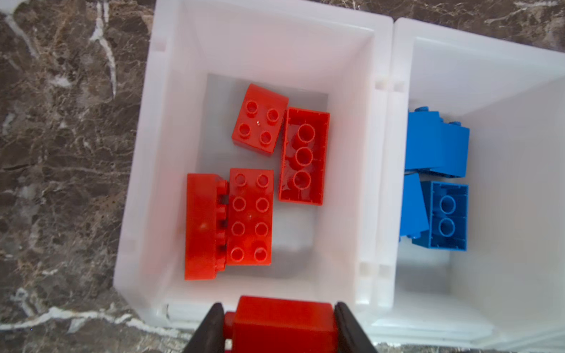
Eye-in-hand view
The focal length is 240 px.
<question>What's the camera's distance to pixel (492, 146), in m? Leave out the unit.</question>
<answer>0.183</answer>
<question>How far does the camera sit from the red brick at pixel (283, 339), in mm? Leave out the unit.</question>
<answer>78</answer>
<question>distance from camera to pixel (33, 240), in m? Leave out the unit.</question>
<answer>0.171</answer>
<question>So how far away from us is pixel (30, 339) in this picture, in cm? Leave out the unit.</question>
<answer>16.7</answer>
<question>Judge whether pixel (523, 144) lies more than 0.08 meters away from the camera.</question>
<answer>yes</answer>
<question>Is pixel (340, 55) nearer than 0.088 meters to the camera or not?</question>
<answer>no</answer>
